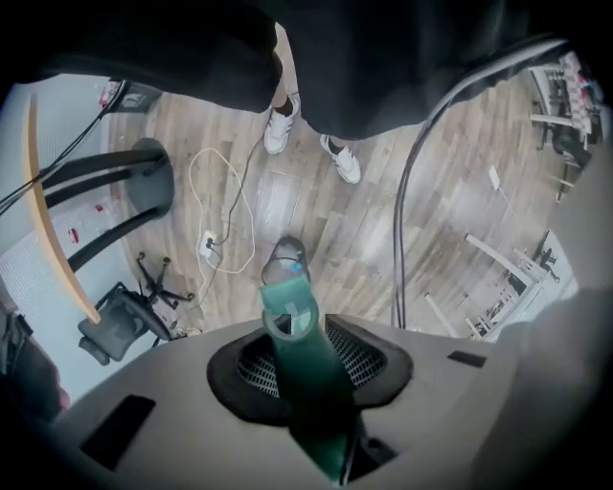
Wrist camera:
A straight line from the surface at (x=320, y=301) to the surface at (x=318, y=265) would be 38.1 cm long.
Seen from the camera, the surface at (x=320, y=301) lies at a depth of 115.6 cm.
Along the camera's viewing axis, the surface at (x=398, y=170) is 69.4 cm out.
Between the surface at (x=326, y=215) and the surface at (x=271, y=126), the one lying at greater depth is the surface at (x=326, y=215).
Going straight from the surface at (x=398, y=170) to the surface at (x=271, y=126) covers 71.3 cm.
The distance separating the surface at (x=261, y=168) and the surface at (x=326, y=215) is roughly 43.8 cm.
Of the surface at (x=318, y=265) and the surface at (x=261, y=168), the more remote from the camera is the surface at (x=318, y=265).
